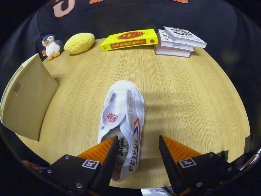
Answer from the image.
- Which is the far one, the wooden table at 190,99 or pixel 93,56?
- pixel 93,56
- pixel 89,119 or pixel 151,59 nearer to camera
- pixel 89,119
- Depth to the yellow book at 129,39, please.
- around 341 mm
